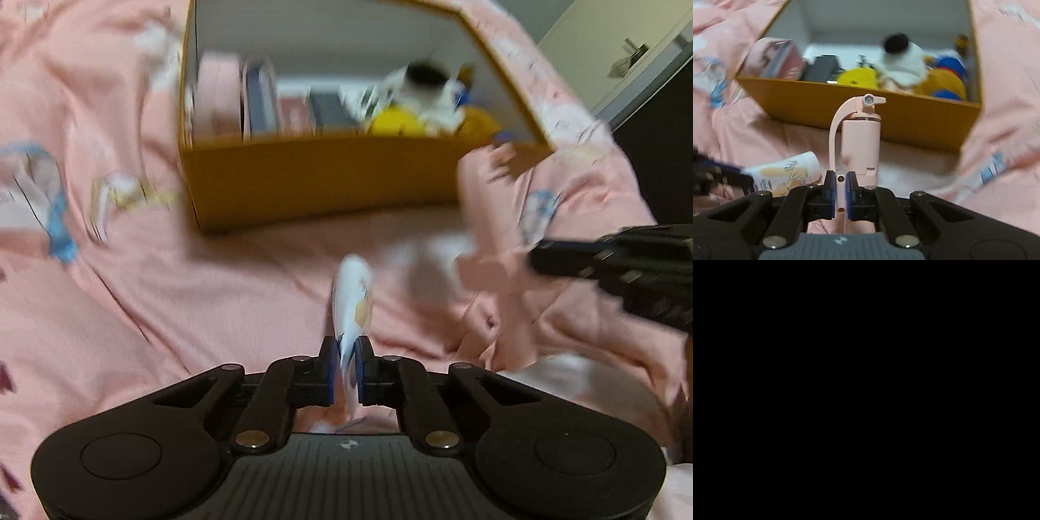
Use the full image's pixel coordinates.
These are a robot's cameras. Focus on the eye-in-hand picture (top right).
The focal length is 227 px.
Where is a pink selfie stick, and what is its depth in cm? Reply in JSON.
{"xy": [861, 137], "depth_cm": 15.9}
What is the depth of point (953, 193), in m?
0.228
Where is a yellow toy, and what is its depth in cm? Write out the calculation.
Location: (857, 77)
Edge pixels: (841, 74), (878, 79)
Span in pixels = √((878 - 841)² + (79 - 74)²) = 37 px
True span ≈ 4.7 cm
Distance from the camera = focal length · true span / span in pixels = 227 · 4.7 / 37 = 28.8 cm
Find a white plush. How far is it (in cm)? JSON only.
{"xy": [903, 61], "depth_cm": 25.5}
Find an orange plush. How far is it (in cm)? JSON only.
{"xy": [945, 83], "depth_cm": 22.7}
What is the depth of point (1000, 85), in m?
0.262
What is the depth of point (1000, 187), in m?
0.170
